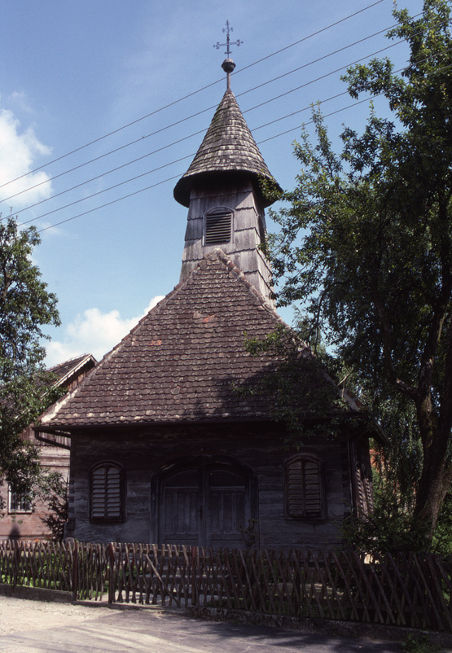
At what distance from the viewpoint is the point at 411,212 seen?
1046 cm

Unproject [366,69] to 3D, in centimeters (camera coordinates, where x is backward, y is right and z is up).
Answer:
(-1158, 273, 497)

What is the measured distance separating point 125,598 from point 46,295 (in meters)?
9.23

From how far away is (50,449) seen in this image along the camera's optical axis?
23.6 m

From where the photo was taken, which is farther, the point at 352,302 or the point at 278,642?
the point at 352,302

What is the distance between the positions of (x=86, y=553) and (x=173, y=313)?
6842 mm

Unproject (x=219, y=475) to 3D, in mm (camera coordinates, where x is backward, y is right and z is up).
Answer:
(-13367, -146, -3339)

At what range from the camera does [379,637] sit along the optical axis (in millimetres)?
7891

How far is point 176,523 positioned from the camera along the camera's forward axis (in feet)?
43.5

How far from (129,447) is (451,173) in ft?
29.0

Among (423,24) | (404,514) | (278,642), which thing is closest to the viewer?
(278,642)

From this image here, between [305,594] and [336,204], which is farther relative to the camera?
[336,204]

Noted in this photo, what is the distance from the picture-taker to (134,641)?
7.61m

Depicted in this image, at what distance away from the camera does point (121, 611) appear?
31.6 feet

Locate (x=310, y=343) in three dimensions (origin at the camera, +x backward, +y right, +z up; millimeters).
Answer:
(-12531, 1774, -350)

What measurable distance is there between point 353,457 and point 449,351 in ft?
14.4

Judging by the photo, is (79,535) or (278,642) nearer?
(278,642)

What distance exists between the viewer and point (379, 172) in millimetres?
11766

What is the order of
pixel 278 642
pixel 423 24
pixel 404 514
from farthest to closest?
pixel 423 24 → pixel 404 514 → pixel 278 642

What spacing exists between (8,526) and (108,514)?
35.0 ft

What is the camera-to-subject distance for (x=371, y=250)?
36.7 ft

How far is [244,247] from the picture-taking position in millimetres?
19328

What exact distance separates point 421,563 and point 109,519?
7.51 m
